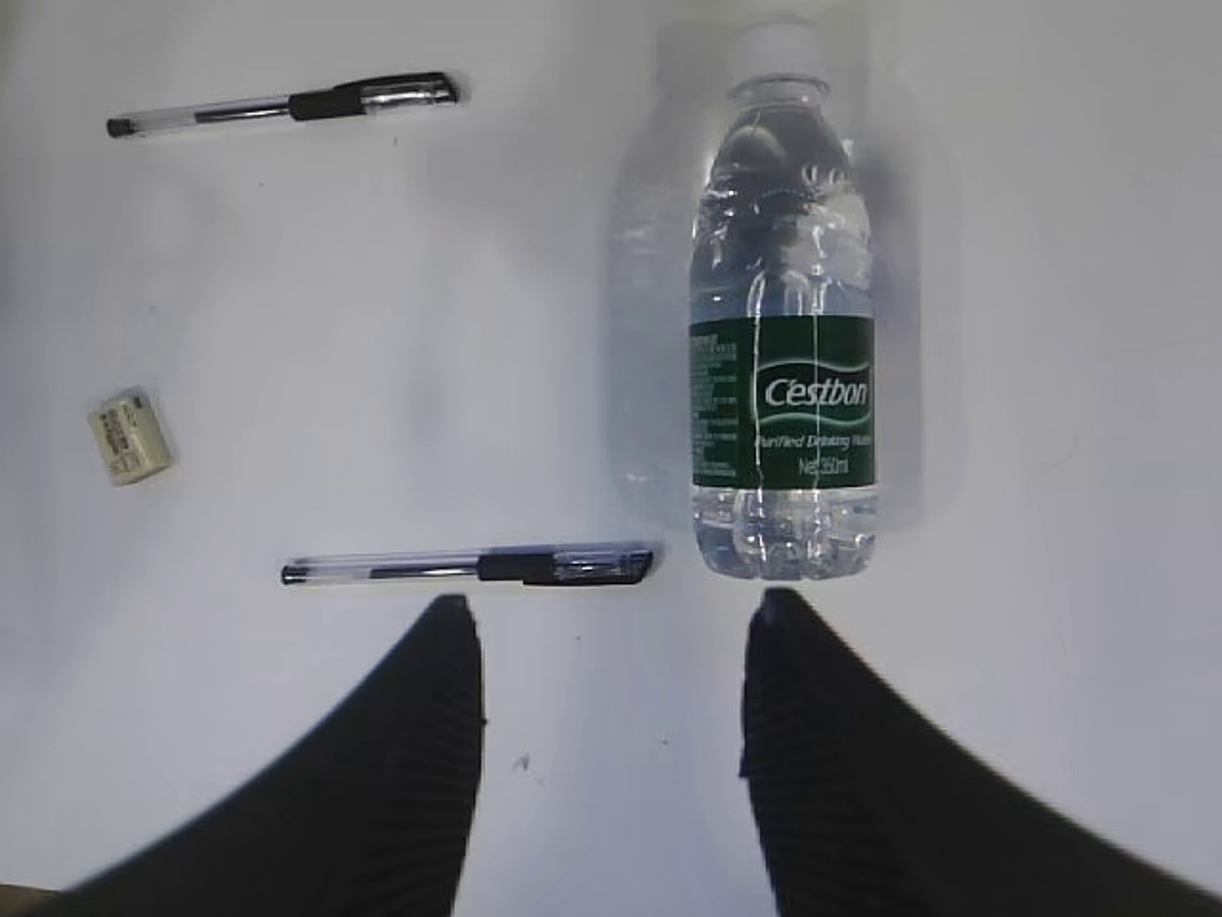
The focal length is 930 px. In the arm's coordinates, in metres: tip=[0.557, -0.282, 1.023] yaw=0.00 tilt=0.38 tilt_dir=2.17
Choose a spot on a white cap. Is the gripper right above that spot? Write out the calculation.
White cap: at (783, 48)
Spot straight below the gripper: (718, 439)
Offset right in the picture ≈ 0.017 m
Offset up in the picture ≈ 0.122 m
Picture right, in the arm's axes = (cos(yaw), sin(yaw)) = (cos(0.00), sin(0.00)) = (1.000, 0.000)
Picture up, in the arm's axes = (-sin(yaw), cos(yaw)) = (0.000, 1.000)
Move = offset right × picture right + offset up × picture up = 0.017 × (1.000, 0.000) + 0.122 × (0.000, 1.000) = (0.017, 0.122) m
New position = tip + move = (0.557, -0.282) + (0.017, 0.122) = (0.574, -0.160) m
Distance to move = √(0.017² + 0.122²) = 0.123 m
Lined up (within 0.02 m)? 0.123 ≥ 0.02, so no
